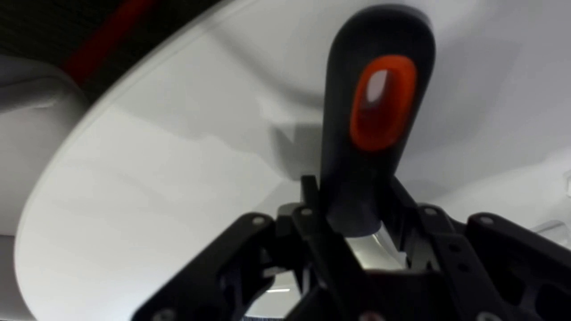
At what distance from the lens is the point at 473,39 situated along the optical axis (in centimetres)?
13.7

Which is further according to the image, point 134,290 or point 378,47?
point 134,290

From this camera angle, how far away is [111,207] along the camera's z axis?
0.718 ft

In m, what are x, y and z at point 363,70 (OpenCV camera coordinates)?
(0.027, -0.032, 0.115)

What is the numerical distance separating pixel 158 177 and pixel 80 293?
19.6cm

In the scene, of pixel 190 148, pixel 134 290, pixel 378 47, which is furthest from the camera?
pixel 134 290

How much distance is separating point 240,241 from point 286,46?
84 mm

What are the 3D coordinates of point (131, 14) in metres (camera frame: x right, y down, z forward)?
(-0.344, -0.324, 0.720)

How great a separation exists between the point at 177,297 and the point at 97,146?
0.433 ft

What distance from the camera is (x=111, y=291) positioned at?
12.01 inches

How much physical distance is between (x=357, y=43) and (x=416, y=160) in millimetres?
97

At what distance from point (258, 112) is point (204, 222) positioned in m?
0.103

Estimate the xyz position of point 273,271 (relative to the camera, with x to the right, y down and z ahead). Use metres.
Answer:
(-0.005, 0.040, 0.120)

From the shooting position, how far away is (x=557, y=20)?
0.428ft

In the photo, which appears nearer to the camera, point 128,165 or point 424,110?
point 424,110

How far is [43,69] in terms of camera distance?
1.598 feet

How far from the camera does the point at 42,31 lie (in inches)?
35.89

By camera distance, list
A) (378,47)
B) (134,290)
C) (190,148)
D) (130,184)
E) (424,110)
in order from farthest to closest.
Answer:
(134,290)
(130,184)
(190,148)
(424,110)
(378,47)

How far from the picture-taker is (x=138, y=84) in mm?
154

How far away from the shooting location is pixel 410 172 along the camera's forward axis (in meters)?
0.192

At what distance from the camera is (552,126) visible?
167 mm

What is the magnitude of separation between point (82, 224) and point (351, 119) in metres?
0.210

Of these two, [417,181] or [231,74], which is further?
[417,181]
